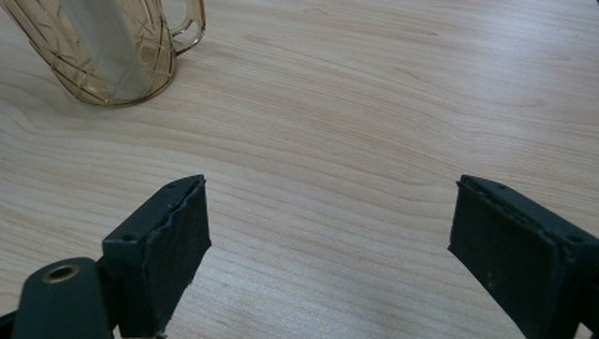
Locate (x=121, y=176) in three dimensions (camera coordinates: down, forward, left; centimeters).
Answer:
(0.4, 16.8, 9.4)

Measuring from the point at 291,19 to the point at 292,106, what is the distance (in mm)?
105

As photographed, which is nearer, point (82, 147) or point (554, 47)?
point (82, 147)

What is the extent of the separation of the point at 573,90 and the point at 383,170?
0.16 meters

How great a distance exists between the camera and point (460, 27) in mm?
261

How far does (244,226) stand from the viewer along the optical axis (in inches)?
5.95

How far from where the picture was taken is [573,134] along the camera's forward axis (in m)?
0.19

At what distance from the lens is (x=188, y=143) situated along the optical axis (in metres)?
0.18

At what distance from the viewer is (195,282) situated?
5.33 inches

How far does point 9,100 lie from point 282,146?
0.18 m

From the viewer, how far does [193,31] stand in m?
0.23

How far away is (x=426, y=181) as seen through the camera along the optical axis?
6.62 inches

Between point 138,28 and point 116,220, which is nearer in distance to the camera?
point 116,220

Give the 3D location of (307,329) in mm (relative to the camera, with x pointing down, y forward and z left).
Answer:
(63, 125, -3)

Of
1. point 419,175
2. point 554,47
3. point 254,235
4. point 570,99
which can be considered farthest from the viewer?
point 554,47

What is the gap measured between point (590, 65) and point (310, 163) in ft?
0.75

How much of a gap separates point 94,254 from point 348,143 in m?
0.14

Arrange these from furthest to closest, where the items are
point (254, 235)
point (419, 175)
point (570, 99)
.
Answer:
1. point (570, 99)
2. point (419, 175)
3. point (254, 235)

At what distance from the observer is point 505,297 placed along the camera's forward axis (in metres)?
0.07

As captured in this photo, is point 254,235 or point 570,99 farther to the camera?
point 570,99

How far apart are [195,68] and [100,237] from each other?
0.423 feet

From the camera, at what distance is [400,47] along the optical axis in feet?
0.79

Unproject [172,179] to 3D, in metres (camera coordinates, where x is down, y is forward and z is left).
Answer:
(0.005, 0.167, 0.066)
